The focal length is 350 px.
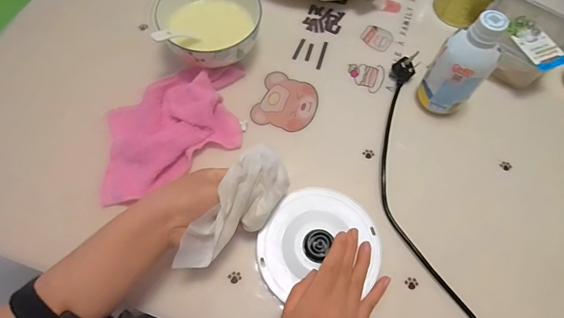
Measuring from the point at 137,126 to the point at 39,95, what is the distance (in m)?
0.246

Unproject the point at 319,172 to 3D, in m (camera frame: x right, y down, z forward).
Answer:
(0.047, 0.017, 0.438)

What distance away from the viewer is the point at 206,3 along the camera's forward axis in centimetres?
50.8

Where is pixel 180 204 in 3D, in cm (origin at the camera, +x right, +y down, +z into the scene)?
(-9.6, 4.3, 33.1)

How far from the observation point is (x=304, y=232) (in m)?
0.396

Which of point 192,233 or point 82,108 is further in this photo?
point 82,108

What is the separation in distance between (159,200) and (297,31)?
13.99 inches

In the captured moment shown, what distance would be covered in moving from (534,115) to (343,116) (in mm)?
271

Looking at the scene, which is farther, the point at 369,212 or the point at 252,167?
the point at 369,212

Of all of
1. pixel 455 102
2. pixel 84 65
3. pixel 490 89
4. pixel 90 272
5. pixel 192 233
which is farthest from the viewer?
pixel 84 65

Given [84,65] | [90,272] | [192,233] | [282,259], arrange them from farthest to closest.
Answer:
[84,65] > [282,259] > [192,233] > [90,272]

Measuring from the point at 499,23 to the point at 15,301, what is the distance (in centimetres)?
51.7

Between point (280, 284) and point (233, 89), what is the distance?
0.884 ft

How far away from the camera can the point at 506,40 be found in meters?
0.471

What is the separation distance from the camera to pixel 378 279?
0.383 meters

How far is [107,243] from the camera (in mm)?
298

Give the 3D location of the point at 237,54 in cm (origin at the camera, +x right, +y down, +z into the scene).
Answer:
(-5.9, -13.9, 46.2)

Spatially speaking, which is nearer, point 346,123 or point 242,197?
point 242,197

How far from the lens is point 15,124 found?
0.558 m

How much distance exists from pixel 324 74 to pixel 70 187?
50.9 cm

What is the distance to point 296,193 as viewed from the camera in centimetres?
41.5

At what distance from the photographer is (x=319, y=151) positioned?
0.456 m

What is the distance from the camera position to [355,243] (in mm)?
386
